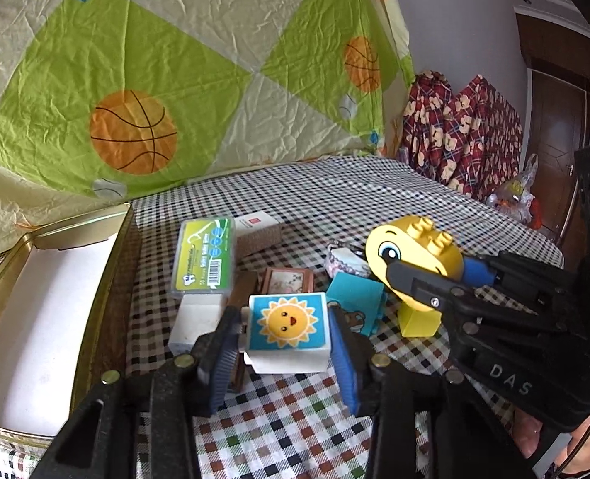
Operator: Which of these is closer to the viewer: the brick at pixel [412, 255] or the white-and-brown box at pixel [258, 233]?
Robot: The brick
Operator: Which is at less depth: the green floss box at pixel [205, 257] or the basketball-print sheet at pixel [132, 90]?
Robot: The green floss box
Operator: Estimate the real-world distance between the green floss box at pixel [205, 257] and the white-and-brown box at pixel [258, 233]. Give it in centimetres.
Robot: 7.6 centimetres
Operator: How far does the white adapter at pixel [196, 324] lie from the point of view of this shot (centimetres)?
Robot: 15.5 centimetres
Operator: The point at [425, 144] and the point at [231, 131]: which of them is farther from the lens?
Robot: The point at [425, 144]
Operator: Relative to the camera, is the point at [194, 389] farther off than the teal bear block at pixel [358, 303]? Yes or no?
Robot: No
